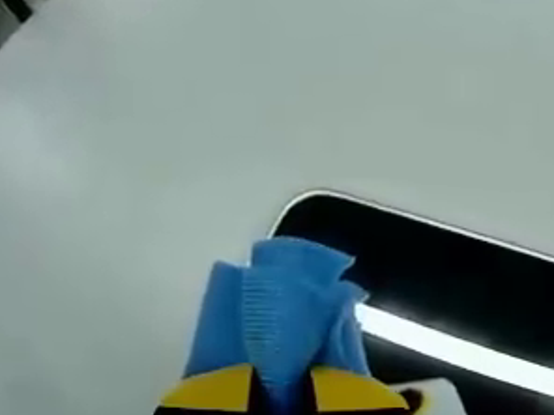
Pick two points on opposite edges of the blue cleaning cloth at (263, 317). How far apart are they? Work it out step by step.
Real span ≈ 5.2 cm
Endpoints: (202, 302), (362, 342)
Span in pixels = √((362 − 202)² + (342 − 302)²) = 165 px
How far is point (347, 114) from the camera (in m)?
0.186
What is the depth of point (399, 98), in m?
0.180
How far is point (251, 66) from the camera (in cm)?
22.9
